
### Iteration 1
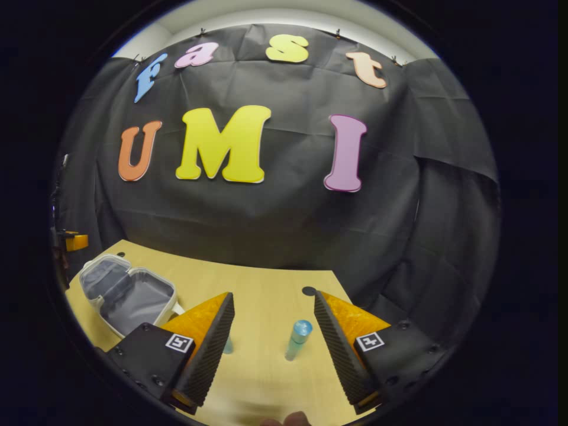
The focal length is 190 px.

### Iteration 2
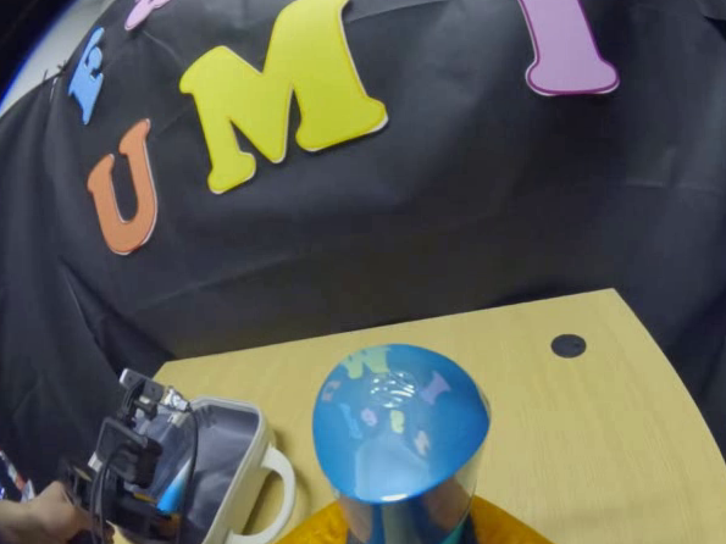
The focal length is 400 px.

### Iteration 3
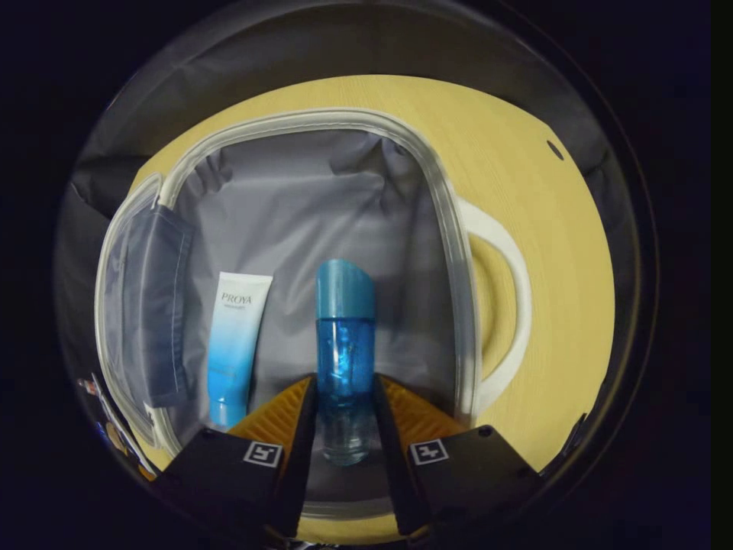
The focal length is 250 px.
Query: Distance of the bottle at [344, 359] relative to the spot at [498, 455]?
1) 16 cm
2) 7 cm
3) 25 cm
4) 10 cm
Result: 4) 10 cm
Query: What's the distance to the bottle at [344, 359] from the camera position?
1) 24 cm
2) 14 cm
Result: 2) 14 cm
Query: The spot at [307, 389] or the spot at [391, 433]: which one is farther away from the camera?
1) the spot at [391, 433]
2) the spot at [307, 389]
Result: 2) the spot at [307, 389]
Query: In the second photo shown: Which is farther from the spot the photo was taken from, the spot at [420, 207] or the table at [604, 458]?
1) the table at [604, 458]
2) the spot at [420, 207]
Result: 2) the spot at [420, 207]
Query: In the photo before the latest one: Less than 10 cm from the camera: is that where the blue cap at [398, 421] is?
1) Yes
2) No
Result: 1) Yes
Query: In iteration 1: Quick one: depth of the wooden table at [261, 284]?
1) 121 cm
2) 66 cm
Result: 2) 66 cm
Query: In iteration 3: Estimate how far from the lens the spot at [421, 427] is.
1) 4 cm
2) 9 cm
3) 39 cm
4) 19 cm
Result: 2) 9 cm
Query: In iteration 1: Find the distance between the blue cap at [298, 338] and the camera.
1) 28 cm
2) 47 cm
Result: 1) 28 cm
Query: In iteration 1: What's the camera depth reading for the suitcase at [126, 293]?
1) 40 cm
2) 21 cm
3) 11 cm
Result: 1) 40 cm
